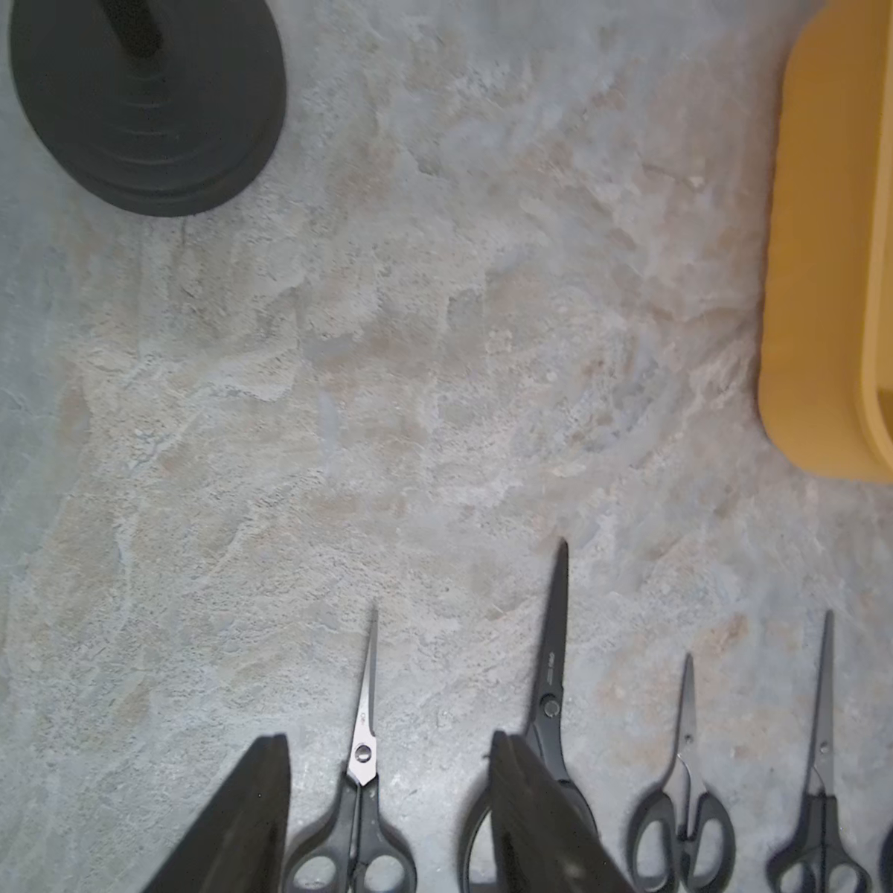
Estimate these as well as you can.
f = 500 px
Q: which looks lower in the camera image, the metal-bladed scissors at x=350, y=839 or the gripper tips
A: The metal-bladed scissors at x=350, y=839
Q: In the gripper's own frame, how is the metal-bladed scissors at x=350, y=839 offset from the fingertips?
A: 23 mm left, 163 mm down, 69 mm forward
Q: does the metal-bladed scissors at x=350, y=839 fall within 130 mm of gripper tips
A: No
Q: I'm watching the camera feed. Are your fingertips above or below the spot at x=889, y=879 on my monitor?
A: Above
